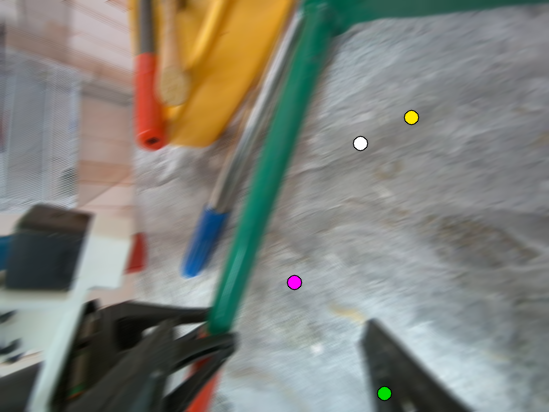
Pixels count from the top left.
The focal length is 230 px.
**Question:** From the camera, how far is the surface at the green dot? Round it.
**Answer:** 8 cm.

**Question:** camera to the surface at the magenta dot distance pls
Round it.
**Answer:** I'd estimate 20 cm.

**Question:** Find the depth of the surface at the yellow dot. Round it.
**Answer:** Roughly 13 cm.

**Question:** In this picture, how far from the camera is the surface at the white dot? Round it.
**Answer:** It's 16 cm away.

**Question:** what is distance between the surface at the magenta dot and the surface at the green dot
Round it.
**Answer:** 12 cm or so.

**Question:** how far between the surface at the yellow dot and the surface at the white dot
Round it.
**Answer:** About 3 cm.

